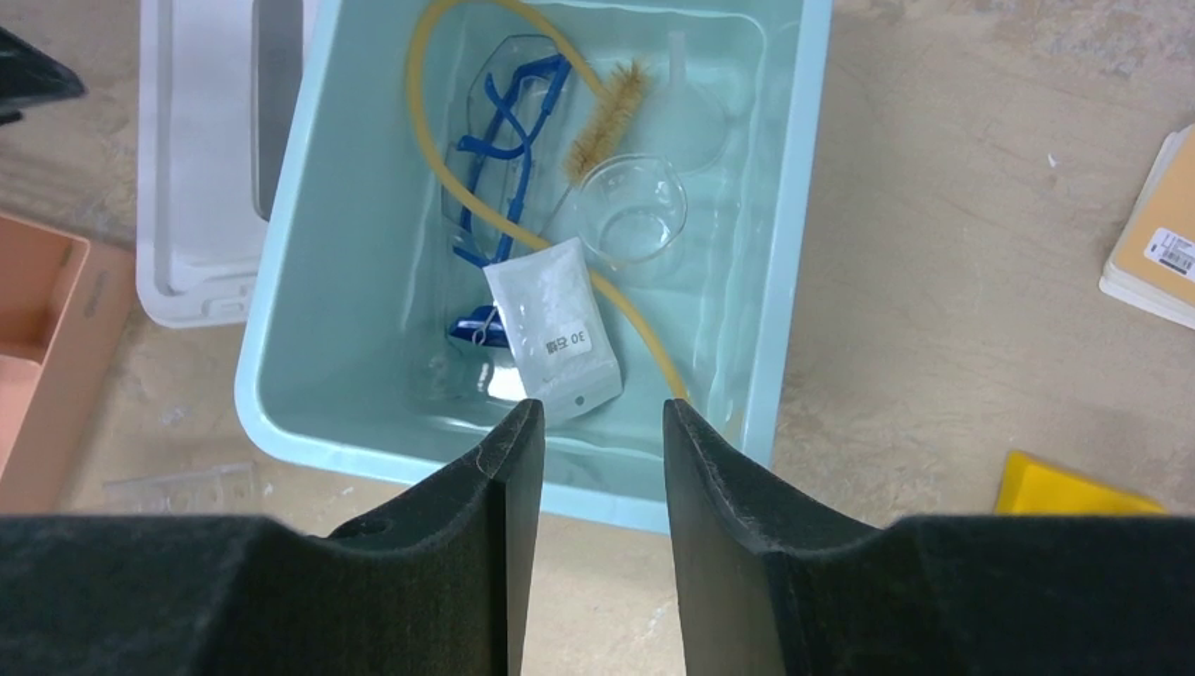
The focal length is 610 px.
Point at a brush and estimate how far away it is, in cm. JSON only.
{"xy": [620, 97], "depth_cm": 38.6}
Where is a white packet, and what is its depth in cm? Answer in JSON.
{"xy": [570, 373], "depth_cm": 33.9}
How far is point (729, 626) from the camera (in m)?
0.068
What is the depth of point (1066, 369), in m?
0.345
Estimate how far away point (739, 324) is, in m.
0.327
